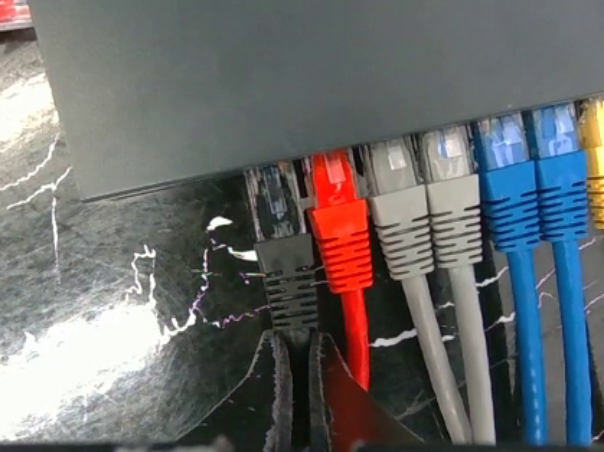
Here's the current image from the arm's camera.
(1) Which is nearest the camera out of the surface at (x=294, y=41) and the surface at (x=251, y=331)?
Solution: the surface at (x=294, y=41)
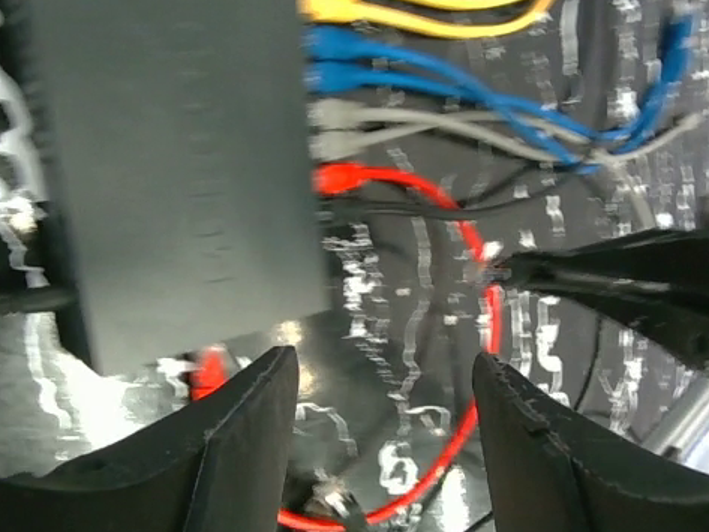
(2) Which is nearest the camera out of the surface at (x=666, y=294) and the surface at (x=99, y=264)?
Solution: the surface at (x=99, y=264)
